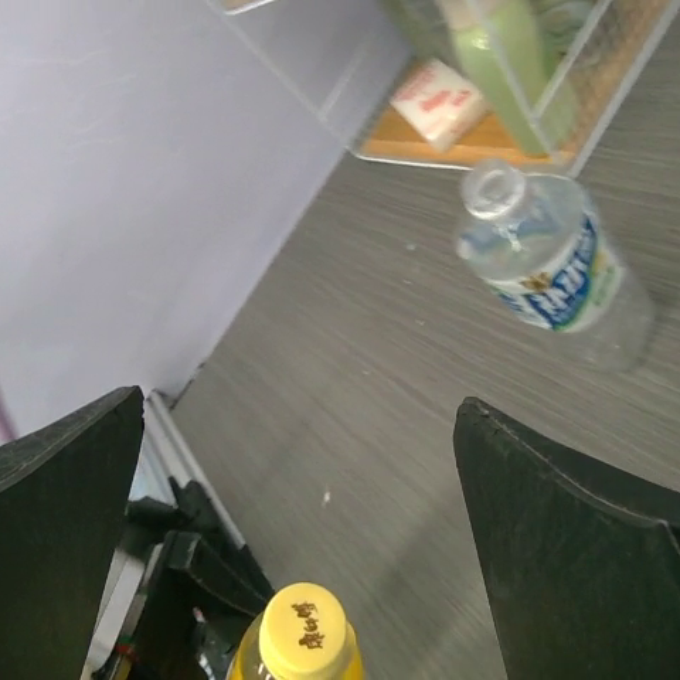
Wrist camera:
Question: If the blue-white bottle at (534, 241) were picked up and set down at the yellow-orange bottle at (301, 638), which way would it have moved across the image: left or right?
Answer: left

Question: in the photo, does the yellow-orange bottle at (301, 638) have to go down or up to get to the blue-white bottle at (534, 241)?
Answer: up

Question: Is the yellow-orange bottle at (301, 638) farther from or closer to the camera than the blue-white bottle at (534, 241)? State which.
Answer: closer

